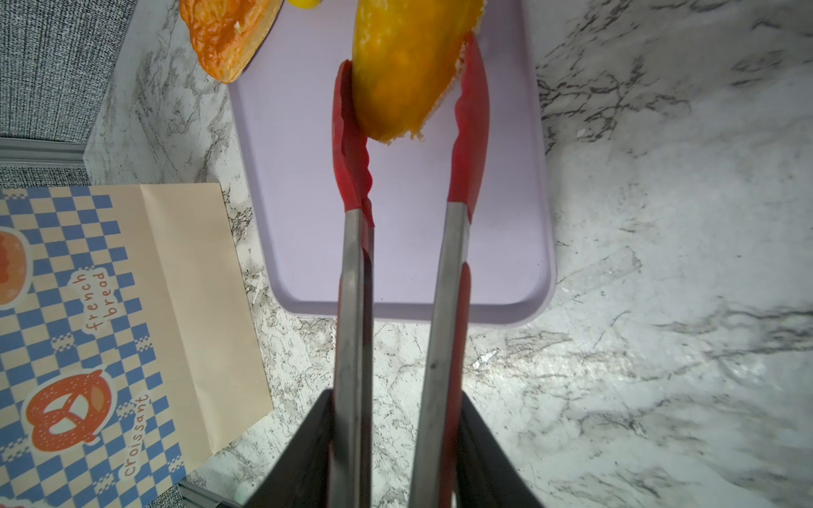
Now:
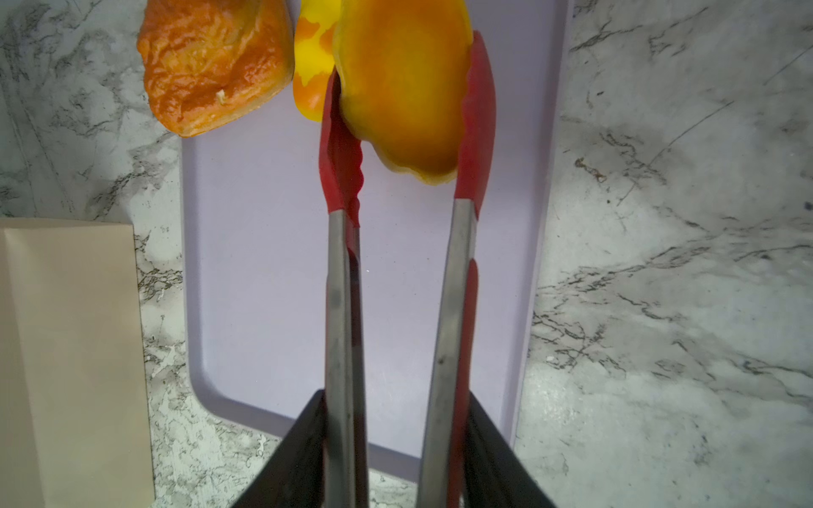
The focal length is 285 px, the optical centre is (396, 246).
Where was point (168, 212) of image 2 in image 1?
[237, 161]
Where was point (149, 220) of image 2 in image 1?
[228, 174]
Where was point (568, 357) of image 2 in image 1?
[600, 120]
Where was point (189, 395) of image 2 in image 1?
[277, 310]
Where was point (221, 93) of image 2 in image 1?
[237, 24]
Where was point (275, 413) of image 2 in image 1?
[335, 302]
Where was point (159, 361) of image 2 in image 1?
[254, 288]
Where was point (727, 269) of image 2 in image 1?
out of view
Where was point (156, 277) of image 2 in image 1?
[239, 219]
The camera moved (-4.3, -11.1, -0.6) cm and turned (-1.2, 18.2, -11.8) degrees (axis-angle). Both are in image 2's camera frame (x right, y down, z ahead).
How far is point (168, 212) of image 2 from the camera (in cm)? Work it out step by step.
In image 1: (237, 161)
Lens distortion: small
With the camera's turn undone = (237, 161) rotated by (1.2, -18.2, 11.8) degrees = (116, 80)
Shift in y = 80 - 212 = -132 px
Pixels from centre = 80 - 246 = -166 px
Depth = (focal length * move down - pixels from centre * move ahead) / shift = (285 * (-11.1) - (-166) * (-0.6)) / (-132) = (-3163.5 - 99.6) / (-132) = -3263.1 / (-132) = 24.7 cm
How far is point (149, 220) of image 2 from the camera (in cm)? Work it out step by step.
In image 1: (228, 174)
Lens distortion: small
With the camera's turn undone = (228, 174) rotated by (1.2, -18.2, 11.8) degrees = (98, 92)
Shift in y = 92 - 220 = -128 px
Pixels from centre = 92 - 246 = -154 px
Depth = (focal length * move down - pixels from centre * move ahead) / shift = (285 * (-11.1) - (-154) * (-0.6)) / (-128) = (-3163.5 - 92.4) / (-128) = -3255.9 / (-128) = 25.4 cm
